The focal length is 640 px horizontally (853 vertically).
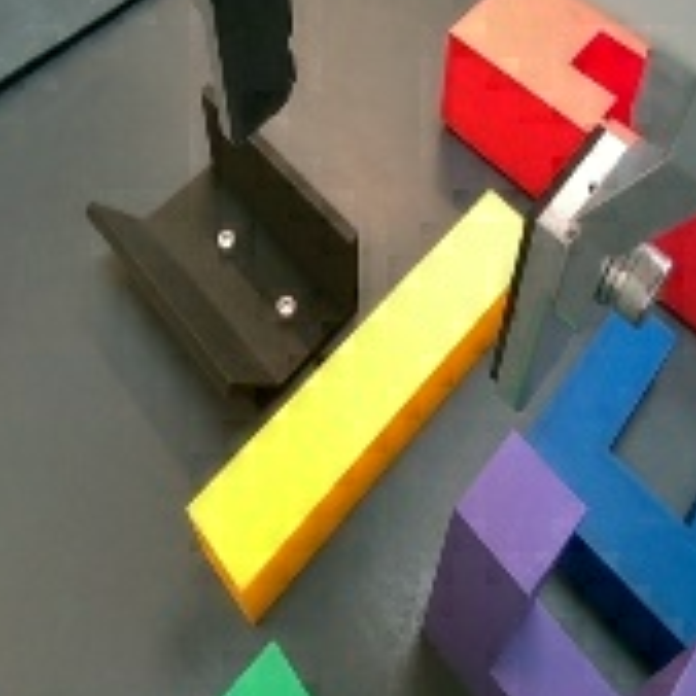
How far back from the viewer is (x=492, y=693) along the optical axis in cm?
25.1

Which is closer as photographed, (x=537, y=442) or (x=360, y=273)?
(x=537, y=442)

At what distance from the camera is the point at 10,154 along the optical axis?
408 mm

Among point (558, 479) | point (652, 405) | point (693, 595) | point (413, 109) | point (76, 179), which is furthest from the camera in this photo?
point (413, 109)

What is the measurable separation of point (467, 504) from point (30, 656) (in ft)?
0.663

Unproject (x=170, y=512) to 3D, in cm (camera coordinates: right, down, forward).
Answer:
(-8.5, 5.9, 30.5)

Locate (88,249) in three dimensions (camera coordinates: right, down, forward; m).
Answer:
(-0.152, -0.043, 0.374)

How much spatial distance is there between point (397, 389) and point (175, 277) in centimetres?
13.2

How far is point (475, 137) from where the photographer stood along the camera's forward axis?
0.401 metres

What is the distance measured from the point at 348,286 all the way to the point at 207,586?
131 millimetres

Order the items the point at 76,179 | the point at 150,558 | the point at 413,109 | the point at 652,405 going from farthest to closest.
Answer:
the point at 413,109, the point at 76,179, the point at 652,405, the point at 150,558

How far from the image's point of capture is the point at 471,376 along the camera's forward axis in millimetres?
337

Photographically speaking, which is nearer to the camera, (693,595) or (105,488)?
(693,595)

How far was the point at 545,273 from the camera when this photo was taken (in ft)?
0.379

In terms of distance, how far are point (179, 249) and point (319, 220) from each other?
92 mm

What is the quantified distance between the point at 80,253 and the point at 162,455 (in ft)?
0.386

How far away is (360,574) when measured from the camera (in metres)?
0.293

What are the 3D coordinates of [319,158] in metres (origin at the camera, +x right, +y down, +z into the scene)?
(-0.018, -0.090, 0.406)

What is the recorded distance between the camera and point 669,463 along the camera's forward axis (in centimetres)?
31.7

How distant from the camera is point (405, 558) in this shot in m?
0.296

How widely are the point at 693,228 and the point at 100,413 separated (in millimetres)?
307

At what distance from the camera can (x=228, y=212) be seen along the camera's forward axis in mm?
378

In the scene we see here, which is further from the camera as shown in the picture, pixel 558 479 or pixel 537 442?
pixel 537 442
